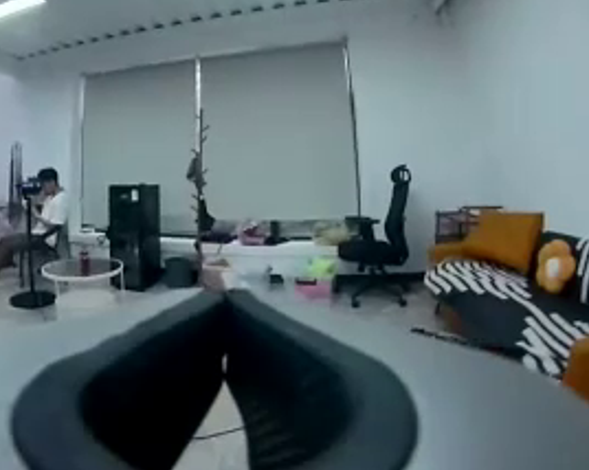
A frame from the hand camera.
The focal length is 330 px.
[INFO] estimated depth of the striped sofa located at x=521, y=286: 1.8 m.
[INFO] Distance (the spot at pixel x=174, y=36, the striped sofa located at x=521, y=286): 3.9 m.
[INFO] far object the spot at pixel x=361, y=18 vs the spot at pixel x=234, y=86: The spot at pixel x=234, y=86.
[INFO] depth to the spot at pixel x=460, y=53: 2.7 m.
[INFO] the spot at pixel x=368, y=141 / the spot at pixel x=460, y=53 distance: 1.2 m.
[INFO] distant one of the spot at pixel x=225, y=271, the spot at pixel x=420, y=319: The spot at pixel x=225, y=271.
